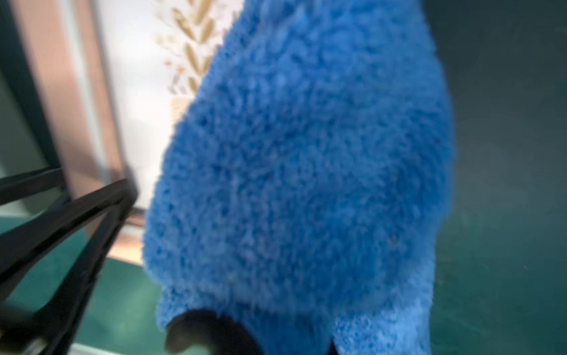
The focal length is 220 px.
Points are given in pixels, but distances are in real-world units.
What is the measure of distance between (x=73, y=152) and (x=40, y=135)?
0.164 ft

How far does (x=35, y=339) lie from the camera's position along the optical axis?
8.7 centimetres

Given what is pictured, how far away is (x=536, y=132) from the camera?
9.4 centimetres

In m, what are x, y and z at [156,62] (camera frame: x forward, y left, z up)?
(0.100, 0.058, 0.049)

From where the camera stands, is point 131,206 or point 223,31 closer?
point 223,31

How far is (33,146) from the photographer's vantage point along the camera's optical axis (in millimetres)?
137

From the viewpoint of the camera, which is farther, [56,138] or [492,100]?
[56,138]

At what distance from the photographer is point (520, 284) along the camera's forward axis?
0.397 ft

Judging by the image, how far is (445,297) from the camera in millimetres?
132

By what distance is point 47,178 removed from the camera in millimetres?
117

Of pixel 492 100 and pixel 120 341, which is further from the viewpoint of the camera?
pixel 120 341

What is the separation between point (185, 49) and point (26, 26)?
67 millimetres

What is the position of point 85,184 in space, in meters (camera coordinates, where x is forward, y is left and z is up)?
(0.122, 0.112, -0.004)

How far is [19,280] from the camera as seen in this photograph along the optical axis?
0.273 ft

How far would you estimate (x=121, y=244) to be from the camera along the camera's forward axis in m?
0.133

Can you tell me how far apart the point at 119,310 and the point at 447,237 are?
261 mm

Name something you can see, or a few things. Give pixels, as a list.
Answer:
- blue cloth [302, 153]

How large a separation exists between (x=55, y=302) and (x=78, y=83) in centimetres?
9.3
